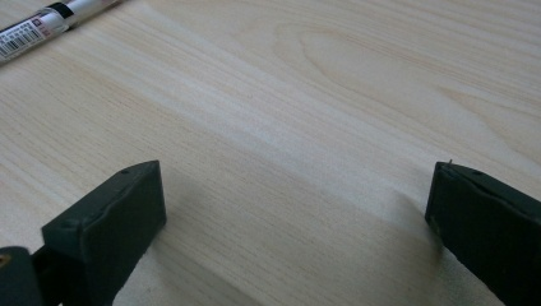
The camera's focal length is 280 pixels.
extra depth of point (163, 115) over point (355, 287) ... 3.0 cm.
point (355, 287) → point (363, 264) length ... 0.8 cm.
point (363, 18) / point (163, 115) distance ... 11.4 cm.
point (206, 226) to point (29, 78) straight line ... 11.2 cm.
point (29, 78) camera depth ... 12.8 cm.
